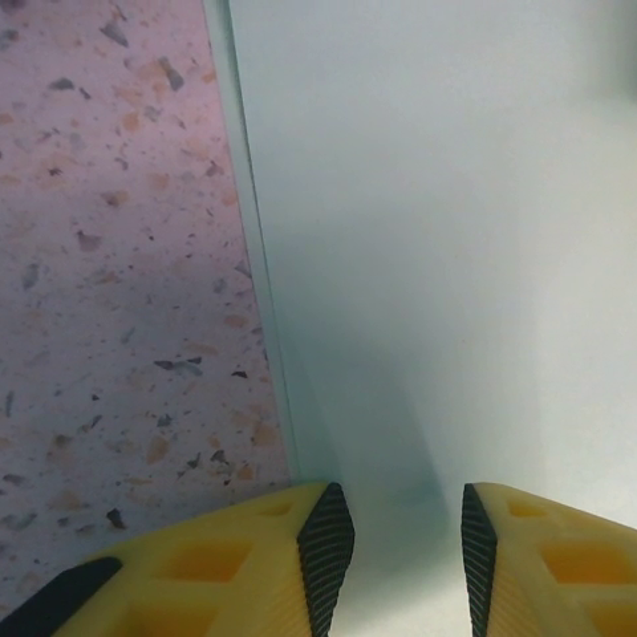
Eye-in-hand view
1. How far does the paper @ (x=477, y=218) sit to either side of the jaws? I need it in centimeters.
right 1.4 cm
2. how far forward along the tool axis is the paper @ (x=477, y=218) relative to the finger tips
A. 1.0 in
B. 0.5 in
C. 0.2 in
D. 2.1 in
A
